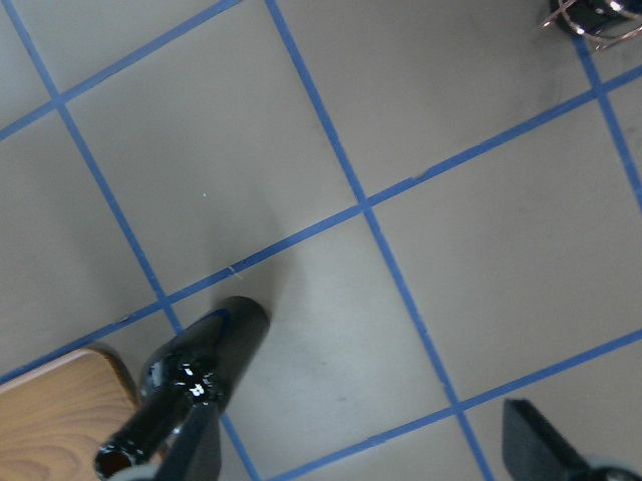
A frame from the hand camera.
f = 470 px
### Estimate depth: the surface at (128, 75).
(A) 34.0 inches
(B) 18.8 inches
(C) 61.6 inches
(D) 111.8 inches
(B)

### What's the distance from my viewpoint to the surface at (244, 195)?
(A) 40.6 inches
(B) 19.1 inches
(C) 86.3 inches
(B)

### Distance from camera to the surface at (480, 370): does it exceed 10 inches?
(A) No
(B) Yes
(B)

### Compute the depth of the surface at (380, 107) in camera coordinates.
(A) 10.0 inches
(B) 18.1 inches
(B)

